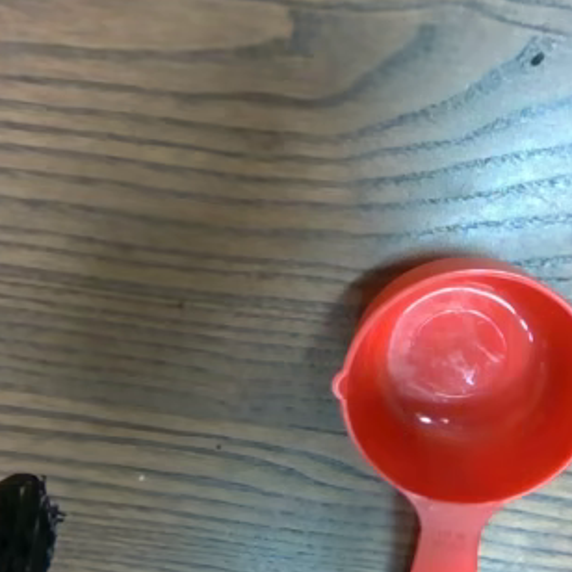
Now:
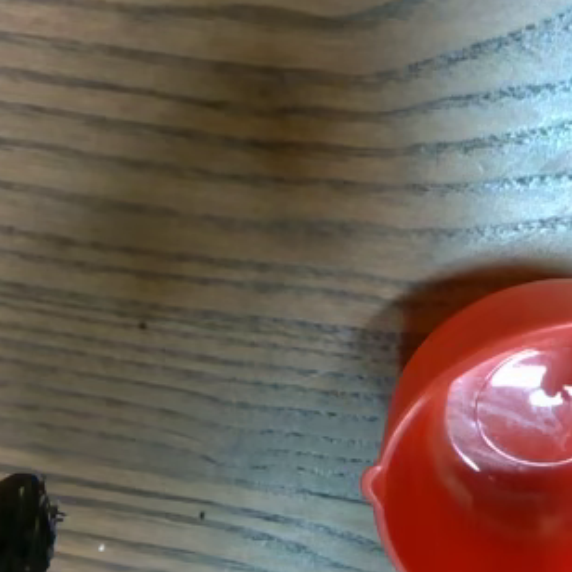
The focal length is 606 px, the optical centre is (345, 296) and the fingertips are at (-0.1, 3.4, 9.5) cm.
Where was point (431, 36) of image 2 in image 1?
[371, 111]
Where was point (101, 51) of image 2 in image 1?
[162, 121]
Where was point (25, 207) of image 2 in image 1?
[103, 224]
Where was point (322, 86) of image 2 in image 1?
[303, 142]
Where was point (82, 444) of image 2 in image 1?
[131, 395]
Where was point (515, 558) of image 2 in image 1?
[442, 460]
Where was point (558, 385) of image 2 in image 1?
[463, 333]
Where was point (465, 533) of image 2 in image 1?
[406, 441]
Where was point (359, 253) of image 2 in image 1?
[329, 251]
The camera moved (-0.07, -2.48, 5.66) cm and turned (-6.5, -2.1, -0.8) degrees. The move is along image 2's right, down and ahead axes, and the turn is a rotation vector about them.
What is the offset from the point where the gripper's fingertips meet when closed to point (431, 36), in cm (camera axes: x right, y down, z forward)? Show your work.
Same point in image 1: (371, 111)
Lens distortion: small
Without the rotation = (371, 111) rotated by (6.5, 2.1, 0.8) degrees = (398, 33)
Parallax in x = 398 − 431 = -33 px
Pixels from centre = 398 − 345 = 53 px
Depth = (focal length × move right − pixels from centre × move ahead) / parallax = (606 × (-0.07) − 53 × 5.66) / (-33) = (-42.42 − 299.98) / (-33) = -342.4 / (-33) = 10.4 cm
Right of the camera = (x − centre x) × depth / focal length = (431 − 345) × 10.4 / 606 = 1.5 cm
Down from the camera = (y − centre y) × depth / focal length = (36 − 296) × 10.4 / 606 = -4.5 cm
Offset = (right, down, depth) − fingertips = (1.5, -4.5, 10.4) − (-0.1, 3.4, 9.5) = (1.6, -7.9, 0.9) cm
Between the fingers? no
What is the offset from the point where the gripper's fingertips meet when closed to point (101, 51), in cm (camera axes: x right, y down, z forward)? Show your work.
Same point in image 1: (162, 121)
Lens distortion: small
Without the rotation = (162, 121) rotated by (6.5, 2.1, 0.8) degrees = (182, 43)
Parallax in x = 182 − 101 = 81 px
Pixels from centre = 182 − 345 = -163 px
Depth = (focal length × move right − pixels from centre × move ahead) / parallax = (606 × (-0.07) − (-163) × 5.66) / 81 = (-42.42 − (-922.58)) / 81 = 880.16 / 81 = 10.9 cm
Right of the camera = (x − centre x) × depth / focal length = (101 − 345) × 10.9 / 606 = -4.4 cm
Down from the camera = (y − centre y) × depth / focal length = (51 − 296) × 10.9 / 606 = -4.4 cm
Offset = (right, down, depth) − fingertips = (-4.4, -4.4, 10.9) − (-0.1, 3.4, 9.5) = (-4.3, -7.8, 1.4) cm
Between the fingers? no
